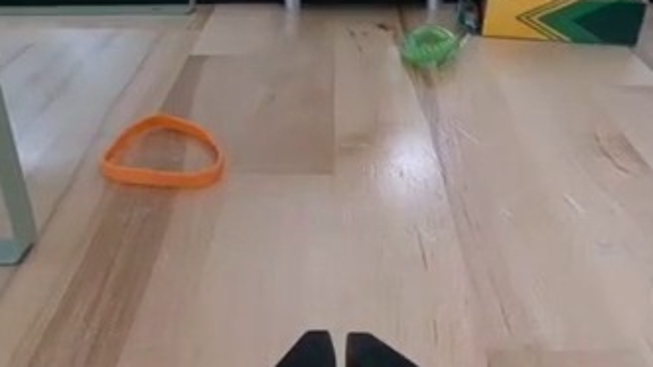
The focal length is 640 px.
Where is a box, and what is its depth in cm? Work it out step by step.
Position in the image: (579, 8)
Edge pixels: (460, 2), (644, 11)
Size in pixels = √((644 - 460)² + (11 - 2)²) = 184 px
Physical size ≈ 12.3 cm
Depth = focal length · physical size / size in pixels = 640 · 12.3 / 184 = 42.8 cm
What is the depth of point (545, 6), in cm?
40.6
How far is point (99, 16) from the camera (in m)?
0.480
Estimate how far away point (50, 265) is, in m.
0.233
